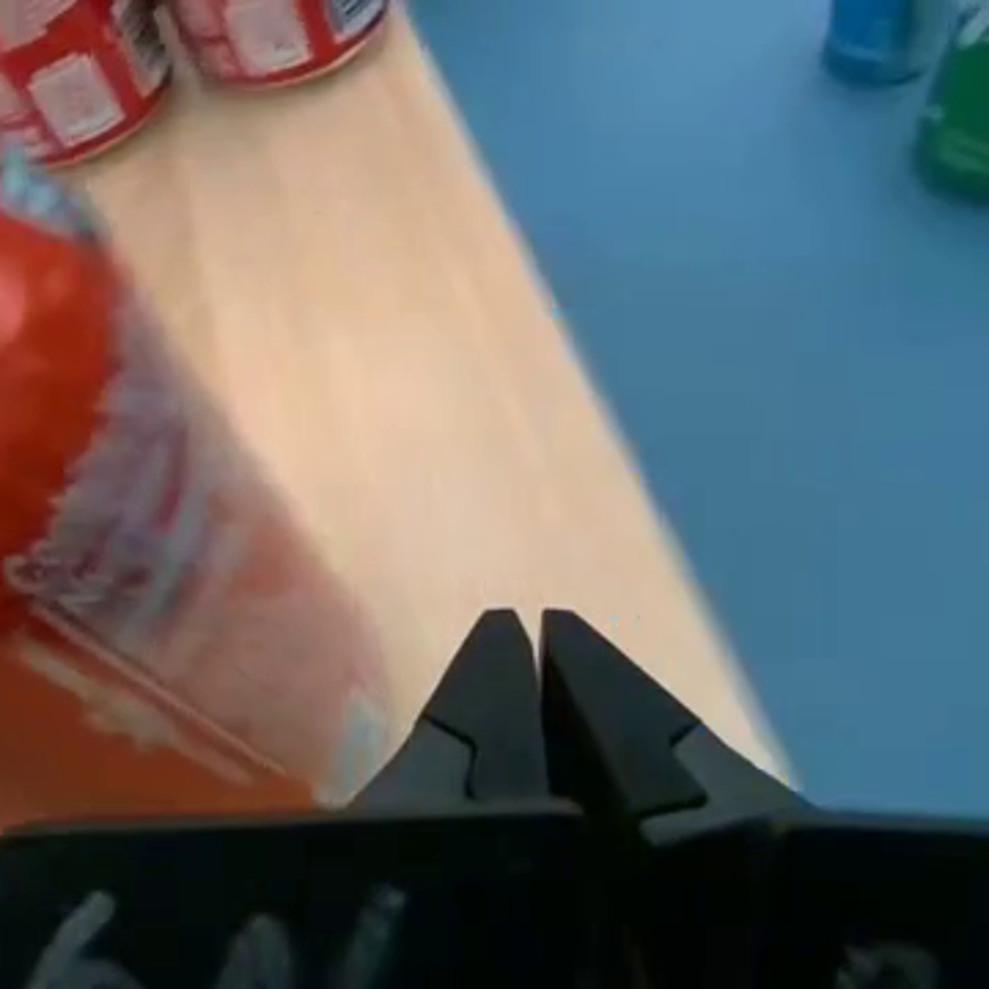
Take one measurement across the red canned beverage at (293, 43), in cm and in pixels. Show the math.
Actual size ≈ 4.8 cm
Edges: (188, 43), (364, 43)
Apparent size = 364 - 188 = 176 px
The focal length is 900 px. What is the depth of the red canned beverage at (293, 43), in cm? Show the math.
Distance from the camera = focal length × actual size / apparent size = 900 × 4.8 / 176 = 24.5 cm
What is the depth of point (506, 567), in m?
0.17
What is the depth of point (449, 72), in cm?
48.2
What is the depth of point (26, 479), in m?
0.07
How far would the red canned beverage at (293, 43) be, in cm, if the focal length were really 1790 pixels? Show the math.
Distance from the camera = focal length × actual size / apparent size = 1790 × 4.8 / 176 = 48.8 cm
